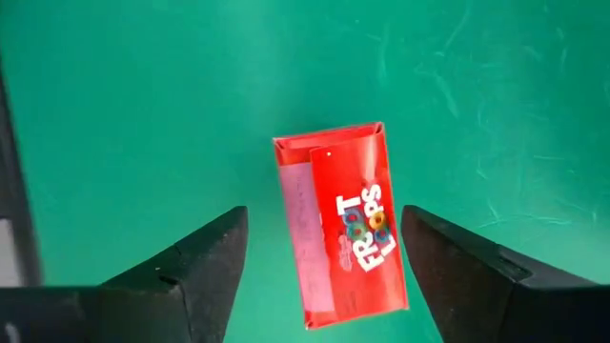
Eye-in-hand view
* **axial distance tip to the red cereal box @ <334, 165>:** 0.011 m
